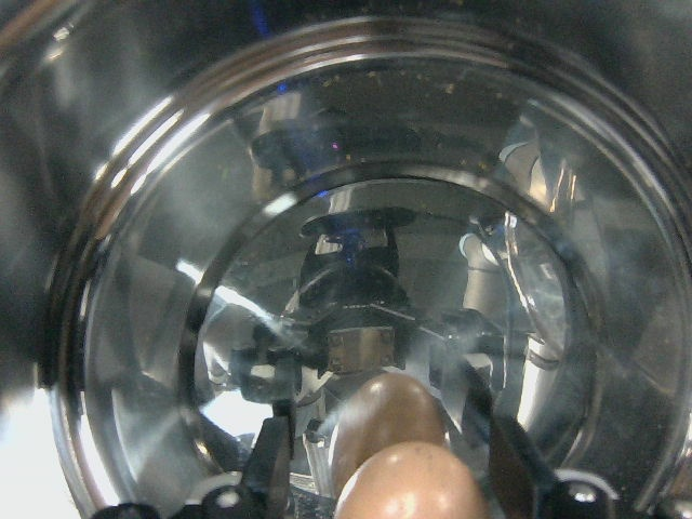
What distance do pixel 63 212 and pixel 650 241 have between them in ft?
0.574

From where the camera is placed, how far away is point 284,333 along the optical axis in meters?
0.163

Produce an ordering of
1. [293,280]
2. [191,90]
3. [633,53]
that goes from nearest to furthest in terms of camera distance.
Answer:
[633,53]
[191,90]
[293,280]

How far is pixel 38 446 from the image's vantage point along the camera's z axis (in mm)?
138

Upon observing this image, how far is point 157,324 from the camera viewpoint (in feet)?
0.549

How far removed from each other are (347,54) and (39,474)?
0.144 metres

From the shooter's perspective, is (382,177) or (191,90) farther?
(382,177)

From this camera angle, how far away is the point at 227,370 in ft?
0.543

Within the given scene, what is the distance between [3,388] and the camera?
0.420 feet

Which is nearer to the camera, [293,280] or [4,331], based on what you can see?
[4,331]

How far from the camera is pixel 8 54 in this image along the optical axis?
0.291 ft

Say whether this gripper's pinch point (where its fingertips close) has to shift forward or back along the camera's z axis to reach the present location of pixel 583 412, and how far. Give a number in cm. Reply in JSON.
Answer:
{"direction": "forward", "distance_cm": 2.0}

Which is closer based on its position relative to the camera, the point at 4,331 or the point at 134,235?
the point at 4,331

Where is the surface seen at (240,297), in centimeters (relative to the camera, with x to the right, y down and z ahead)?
(-3.6, 1.3, 16.3)

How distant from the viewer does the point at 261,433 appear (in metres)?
0.140

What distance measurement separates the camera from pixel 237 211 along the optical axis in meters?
0.167

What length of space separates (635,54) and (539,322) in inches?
3.44

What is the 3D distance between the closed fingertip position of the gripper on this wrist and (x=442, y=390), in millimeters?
24

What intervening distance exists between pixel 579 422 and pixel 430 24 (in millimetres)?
145

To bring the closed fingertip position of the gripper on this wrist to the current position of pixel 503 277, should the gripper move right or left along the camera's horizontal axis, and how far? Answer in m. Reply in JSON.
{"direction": "right", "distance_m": 0.039}

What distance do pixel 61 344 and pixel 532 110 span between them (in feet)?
0.518

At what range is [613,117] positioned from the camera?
14.5 cm

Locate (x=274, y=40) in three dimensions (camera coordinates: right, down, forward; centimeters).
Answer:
(-2.1, -6.0, 13.9)

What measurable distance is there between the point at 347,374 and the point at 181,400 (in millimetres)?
60

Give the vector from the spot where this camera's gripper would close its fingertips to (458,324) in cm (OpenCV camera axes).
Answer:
(2.4, -3.7, 0.5)

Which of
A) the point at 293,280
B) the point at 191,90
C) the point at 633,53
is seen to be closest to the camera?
the point at 633,53

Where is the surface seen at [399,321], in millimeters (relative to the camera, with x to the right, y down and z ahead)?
(16, 21, 163)
